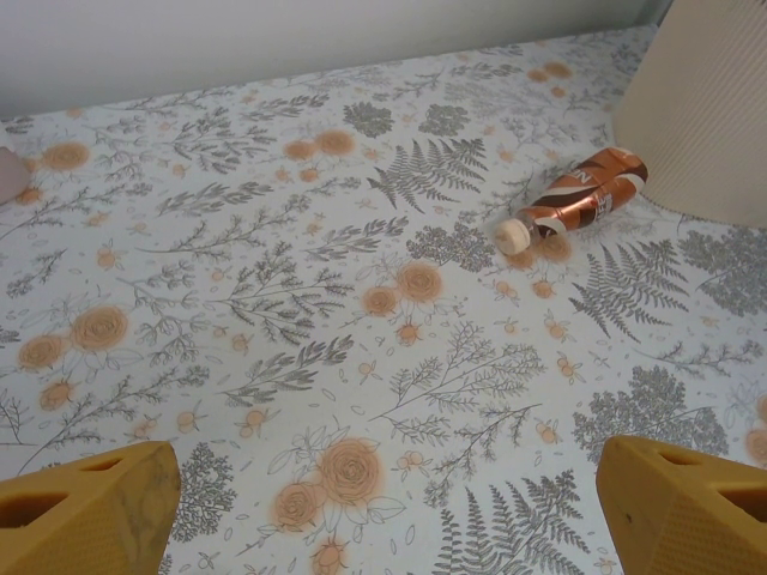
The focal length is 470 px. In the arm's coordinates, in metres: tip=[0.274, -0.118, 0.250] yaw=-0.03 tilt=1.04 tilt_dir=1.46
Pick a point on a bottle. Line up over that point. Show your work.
Bottle: at (605, 180)
Spot straight below the gripper: (340, 560)
Offset right in the picture ≈ 0.238 m
Offset up in the picture ≈ 0.310 m
Picture right, in the arm's axes = (cos(yaw), sin(yaw)) = (cos(-0.03), sin(-0.03)) = (1.000, -0.030)
Picture up, in the arm's axes = (-sin(yaw), cos(yaw)) = (0.030, 1.000)
Move = offset right * picture right + offset up * picture up = 0.238 * (1.000, -0.030) + 0.310 * (0.030, 1.000) = (0.247, 0.303) m
Goal = tip + move = (0.274, -0.118) + (0.247, 0.303) = (0.521, 0.185) m
Length of the move = sqrt(0.247^2 + 0.303^2) = 0.391 m
Lined up before the move (within 0.02 m)? 0.391 >= 0.02, so no
